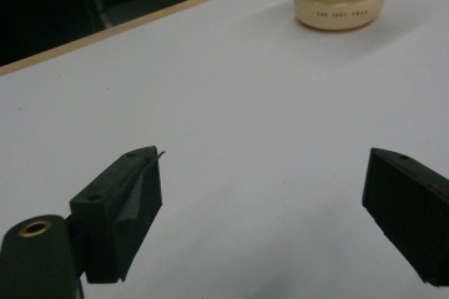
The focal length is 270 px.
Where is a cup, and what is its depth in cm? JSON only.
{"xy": [338, 14], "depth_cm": 29.1}
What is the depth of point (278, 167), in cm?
18.9
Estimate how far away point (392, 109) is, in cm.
21.6
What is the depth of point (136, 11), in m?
1.544
